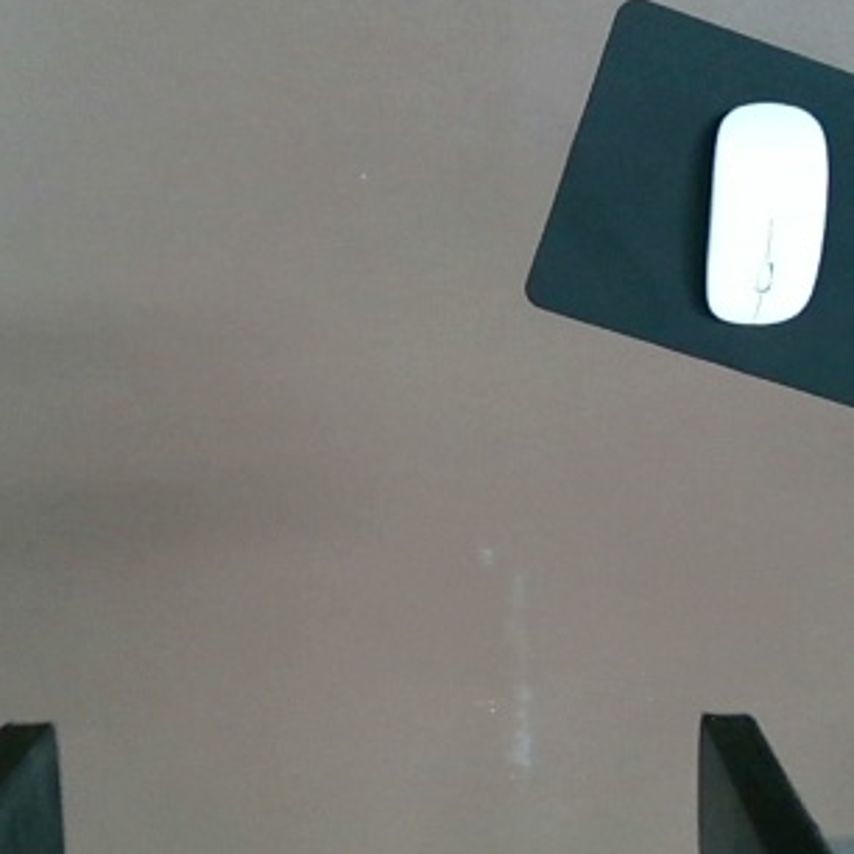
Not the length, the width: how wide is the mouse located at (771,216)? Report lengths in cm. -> 6.1cm
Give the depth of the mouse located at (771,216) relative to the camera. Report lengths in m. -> 0.550m
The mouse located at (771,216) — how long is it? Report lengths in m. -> 0.112m
